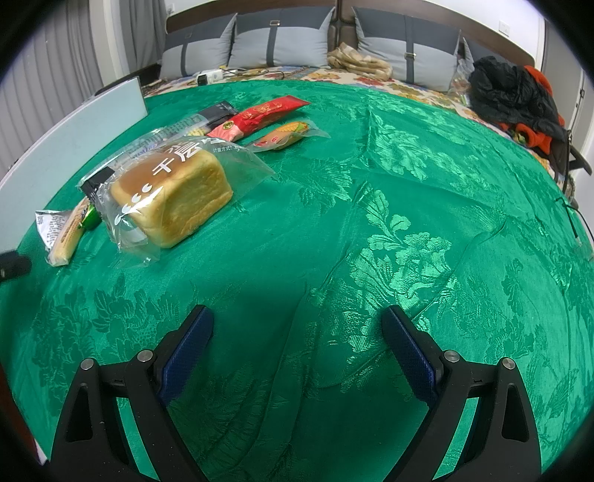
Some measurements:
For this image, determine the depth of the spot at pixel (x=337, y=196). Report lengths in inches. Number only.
6.7
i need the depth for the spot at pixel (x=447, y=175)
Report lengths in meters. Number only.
0.194
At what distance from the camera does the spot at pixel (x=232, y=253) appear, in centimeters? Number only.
14.0
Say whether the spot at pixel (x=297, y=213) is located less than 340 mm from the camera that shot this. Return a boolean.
True
